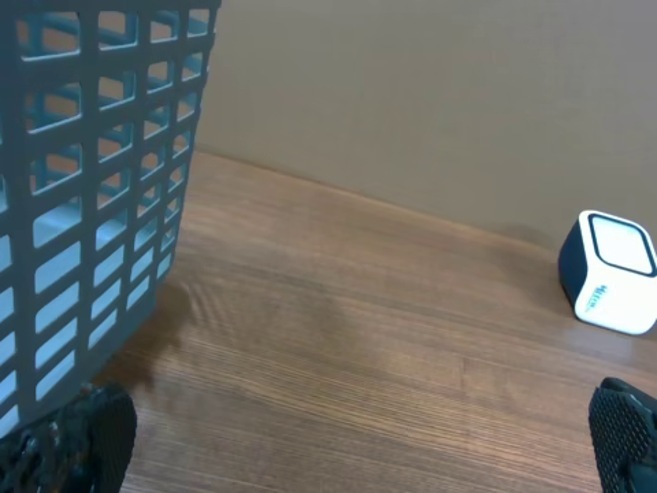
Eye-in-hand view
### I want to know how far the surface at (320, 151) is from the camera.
Its depth is about 62.2 cm.

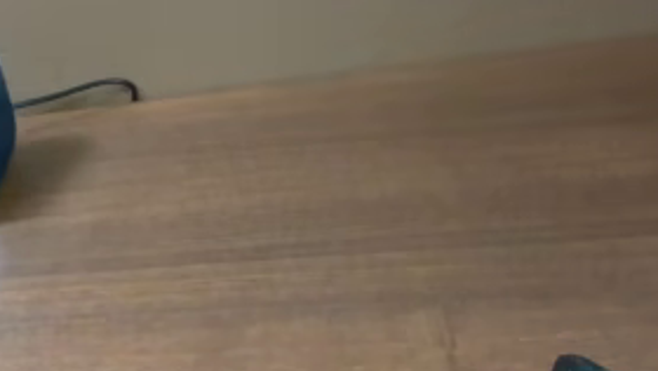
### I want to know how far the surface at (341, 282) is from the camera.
Its depth is about 40.9 cm.

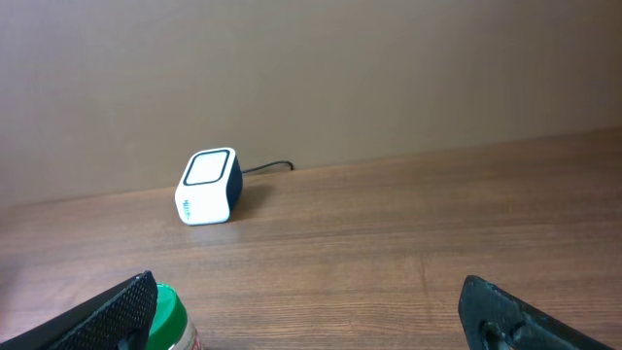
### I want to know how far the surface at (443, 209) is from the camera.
Its depth is about 43.4 cm.

